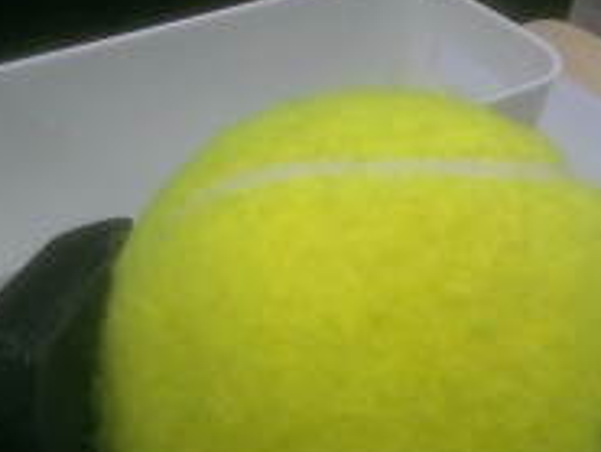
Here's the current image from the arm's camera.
Query: Is the ball at (378,346) set back farther from the camera than the spot at (316,50)?
A. No B. Yes
Result: A. No
Query: The spot at (229,92) is how far from the camera?
A. 7 cm B. 13 cm C. 28 cm D. 3 cm
Result: C. 28 cm
Query: How far off is the spot at (596,173) from whoever took this picture?
A. 313 cm B. 151 cm C. 35 cm D. 73 cm
Result: C. 35 cm
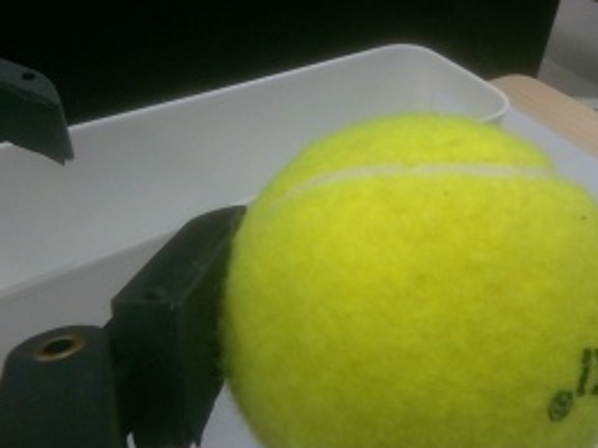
Query: Is the spot at (266,45) set back farther from the camera than the spot at (56,204)?
A. No B. Yes
Result: B. Yes
Query: The spot at (17,232) is how far from the camera?
A. 26 cm B. 14 cm
Result: A. 26 cm
Query: How far off is the spot at (12,38) from whoever took this picture?
A. 10 cm B. 43 cm C. 20 cm D. 93 cm
Result: D. 93 cm
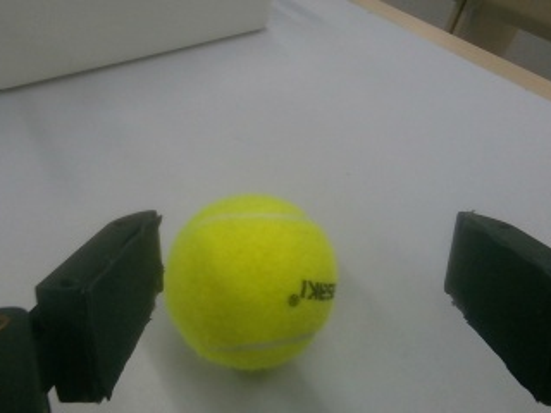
Query: Is the tennis ball at (250,279) set back farther from the camera than the spot at (377,336)?
A. No B. Yes
Result: A. No
Query: The spot at (269,128) is how far from the camera?
A. 14 cm B. 27 cm
Result: B. 27 cm
Query: How far off is the spot at (271,181) from whoever took this picture?
A. 195 cm B. 48 cm C. 96 cm D. 24 cm
Result: D. 24 cm
